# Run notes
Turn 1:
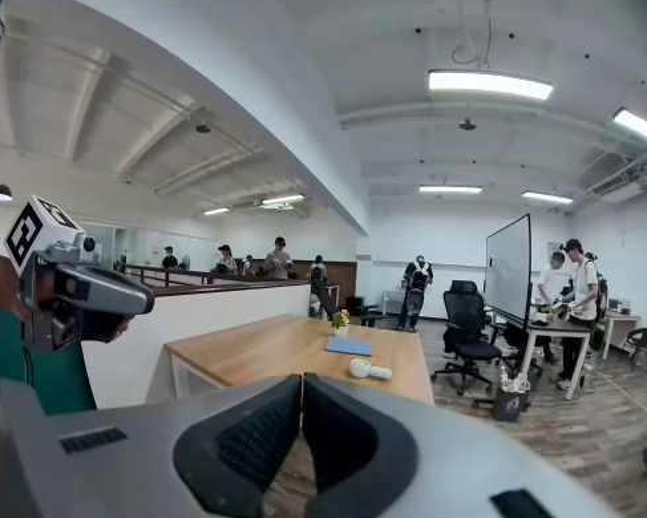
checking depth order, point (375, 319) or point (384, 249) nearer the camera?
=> point (375, 319)
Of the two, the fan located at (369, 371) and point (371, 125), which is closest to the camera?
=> the fan located at (369, 371)
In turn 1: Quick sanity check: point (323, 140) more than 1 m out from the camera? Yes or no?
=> yes
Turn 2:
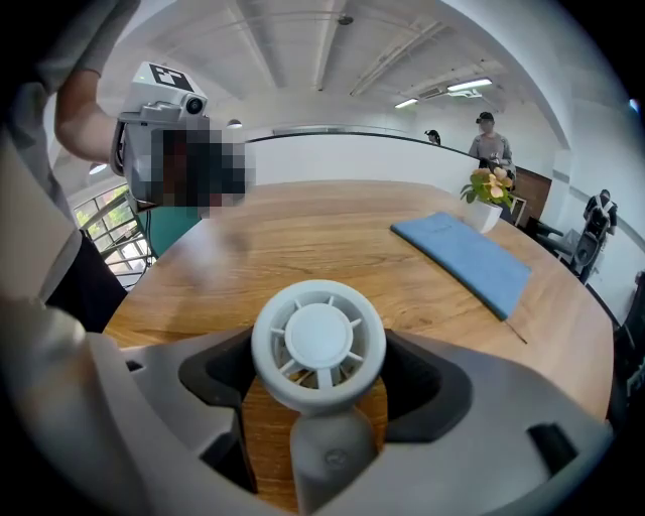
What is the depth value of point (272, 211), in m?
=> 0.35 m
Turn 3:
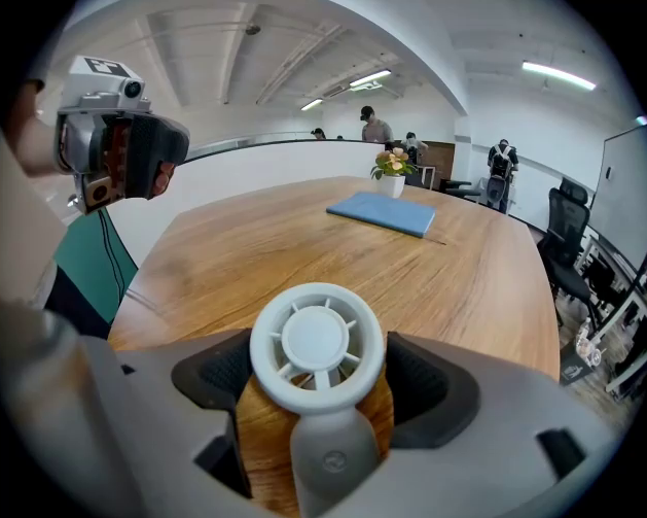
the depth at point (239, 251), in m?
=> 0.23 m
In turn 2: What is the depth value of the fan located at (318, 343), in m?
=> 0.08 m
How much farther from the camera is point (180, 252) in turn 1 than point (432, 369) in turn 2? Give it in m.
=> 5.11 m
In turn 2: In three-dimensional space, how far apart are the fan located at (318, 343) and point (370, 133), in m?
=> 0.85 m
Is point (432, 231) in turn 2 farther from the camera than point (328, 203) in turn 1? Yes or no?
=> no
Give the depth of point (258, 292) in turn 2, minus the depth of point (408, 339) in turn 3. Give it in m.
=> 0.08 m
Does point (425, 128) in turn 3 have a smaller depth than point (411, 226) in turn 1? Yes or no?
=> yes
